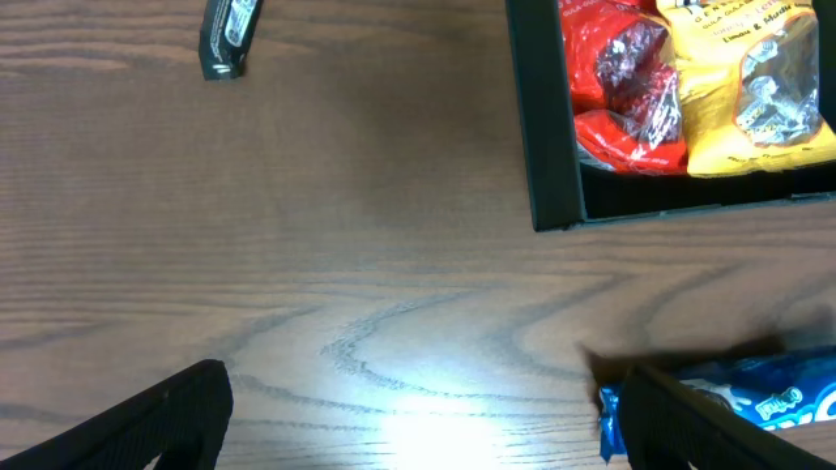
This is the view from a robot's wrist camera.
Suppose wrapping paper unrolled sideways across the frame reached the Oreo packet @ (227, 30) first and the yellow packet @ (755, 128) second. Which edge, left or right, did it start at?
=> left
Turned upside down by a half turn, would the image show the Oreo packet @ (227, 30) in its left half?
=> no
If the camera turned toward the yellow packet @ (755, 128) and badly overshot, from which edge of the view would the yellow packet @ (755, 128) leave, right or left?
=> left
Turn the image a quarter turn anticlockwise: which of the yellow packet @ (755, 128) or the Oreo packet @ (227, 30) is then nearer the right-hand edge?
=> the yellow packet
